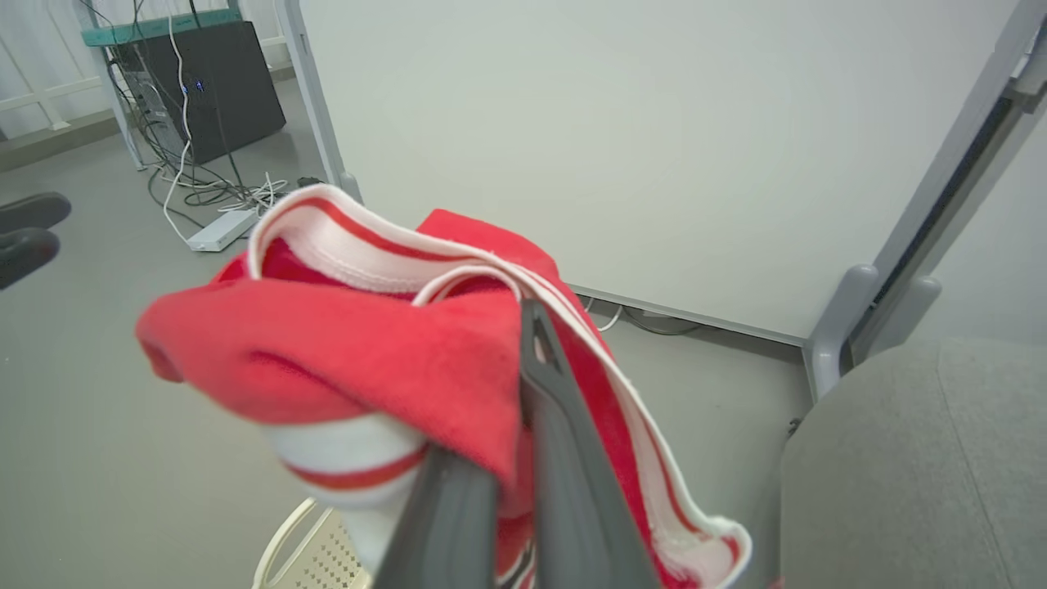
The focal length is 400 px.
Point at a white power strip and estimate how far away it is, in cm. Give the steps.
Position in the image: (231, 226)
Endpoints: (195, 250), (253, 211)
Size in the image = √((253 - 195)² + (250 - 211)²) = 70 px
Actual size ≈ 19.8 cm
Depth = focal length · actual size / size in the image = 400 · 19.8 / 70 = 113.1 cm
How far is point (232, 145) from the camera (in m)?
1.668
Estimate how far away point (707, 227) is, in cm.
62.1
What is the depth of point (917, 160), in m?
0.462
